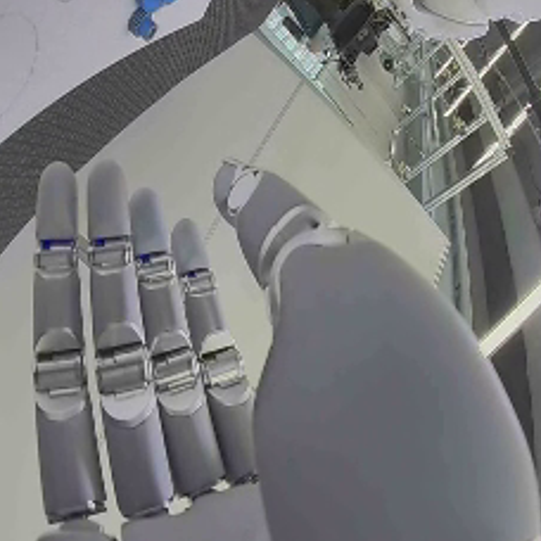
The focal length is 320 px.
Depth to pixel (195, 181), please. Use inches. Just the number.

50.7

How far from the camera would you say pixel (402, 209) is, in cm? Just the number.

169.1

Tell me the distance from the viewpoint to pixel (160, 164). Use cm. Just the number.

122.8

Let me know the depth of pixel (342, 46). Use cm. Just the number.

183.4

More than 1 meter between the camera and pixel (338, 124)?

yes

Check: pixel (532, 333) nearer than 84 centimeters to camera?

no

